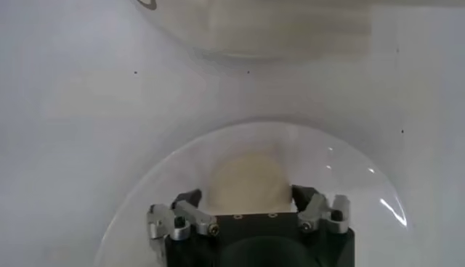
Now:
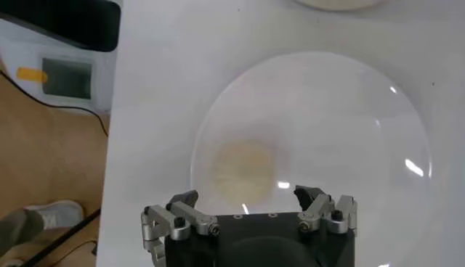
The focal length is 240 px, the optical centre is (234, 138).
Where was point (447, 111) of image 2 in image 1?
[422, 157]
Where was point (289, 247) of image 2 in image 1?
on the gripper
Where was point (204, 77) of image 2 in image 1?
[98, 173]
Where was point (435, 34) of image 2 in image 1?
[394, 65]
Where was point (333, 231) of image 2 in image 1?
on the gripper
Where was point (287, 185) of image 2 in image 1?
out of view
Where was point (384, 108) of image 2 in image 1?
[348, 171]
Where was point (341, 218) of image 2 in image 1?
on the gripper
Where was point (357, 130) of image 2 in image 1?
hidden
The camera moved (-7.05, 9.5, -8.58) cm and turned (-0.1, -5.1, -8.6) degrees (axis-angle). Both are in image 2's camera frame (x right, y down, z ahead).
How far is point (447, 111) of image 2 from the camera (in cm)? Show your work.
Match in image 1: (422, 157)
Lens distortion: small
Corrected for the turn = (422, 157) rotated by (0.1, 5.1, 8.6) degrees = (454, 190)
Shift in y = 190 − 111 = 79 px
Pixels from centre = 190 − 138 = 52 px
Depth = (focal length × move down − pixels from centre × move ahead) ÷ shift = (240 × 9.5 − 52 × (-8.58)) ÷ 79 = (2280 − (-446.16)) ÷ 79 = 2726.16 ÷ 79 = 34.5 cm
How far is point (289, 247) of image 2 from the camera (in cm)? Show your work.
Match in image 1: it moves with the camera, so can't triangulate
Estimated depth ≈ 12.8 cm
